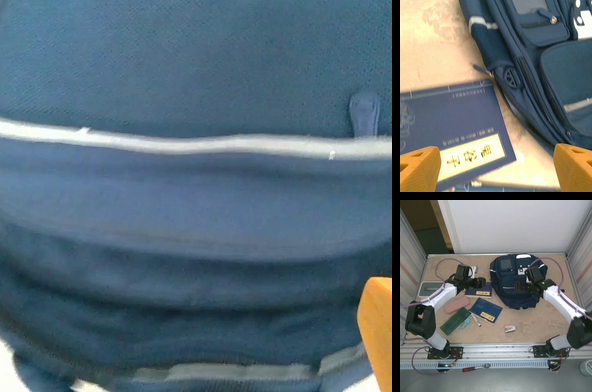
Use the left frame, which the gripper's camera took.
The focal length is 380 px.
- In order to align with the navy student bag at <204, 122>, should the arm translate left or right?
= right
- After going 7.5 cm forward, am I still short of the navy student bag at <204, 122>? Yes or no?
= yes
